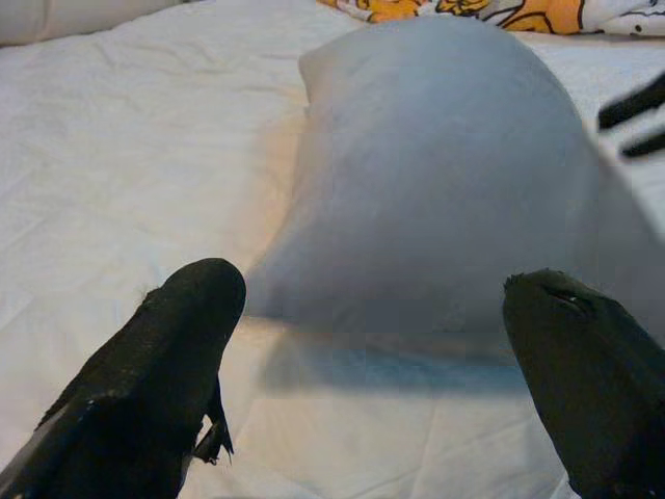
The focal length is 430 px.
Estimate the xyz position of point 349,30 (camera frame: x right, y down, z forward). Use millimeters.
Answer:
(26, -397, 766)

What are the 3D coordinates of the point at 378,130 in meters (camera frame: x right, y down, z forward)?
(0.026, -0.071, 0.252)

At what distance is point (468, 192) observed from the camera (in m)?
0.226

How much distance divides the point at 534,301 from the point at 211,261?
2.78 inches

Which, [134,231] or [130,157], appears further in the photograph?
[130,157]

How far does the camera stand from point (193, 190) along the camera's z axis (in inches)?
18.40

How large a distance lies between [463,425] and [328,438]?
89 millimetres

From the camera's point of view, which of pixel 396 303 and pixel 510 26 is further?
pixel 510 26

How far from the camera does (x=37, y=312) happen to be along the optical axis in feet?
1.186

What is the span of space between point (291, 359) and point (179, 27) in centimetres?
81.1

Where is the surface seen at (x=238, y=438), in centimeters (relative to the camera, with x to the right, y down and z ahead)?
(-6.2, 12.1, 27.5)

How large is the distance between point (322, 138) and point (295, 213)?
6.1 cm

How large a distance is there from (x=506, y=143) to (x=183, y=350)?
23.2 centimetres

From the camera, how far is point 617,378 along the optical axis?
0.065 meters

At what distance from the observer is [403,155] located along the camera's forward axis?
0.237 m

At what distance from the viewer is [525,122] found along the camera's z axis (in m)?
0.269

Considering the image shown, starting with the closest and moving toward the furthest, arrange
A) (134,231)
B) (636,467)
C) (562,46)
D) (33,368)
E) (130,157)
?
(636,467), (33,368), (134,231), (130,157), (562,46)

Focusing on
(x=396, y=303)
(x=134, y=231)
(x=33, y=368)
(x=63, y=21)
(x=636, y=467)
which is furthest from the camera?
(x=63, y=21)

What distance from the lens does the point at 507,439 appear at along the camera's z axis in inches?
11.02

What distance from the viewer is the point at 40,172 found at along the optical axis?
1.726ft

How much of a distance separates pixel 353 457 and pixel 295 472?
0.122 ft

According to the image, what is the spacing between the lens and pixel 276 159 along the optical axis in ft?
1.626

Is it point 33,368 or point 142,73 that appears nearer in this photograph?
point 33,368
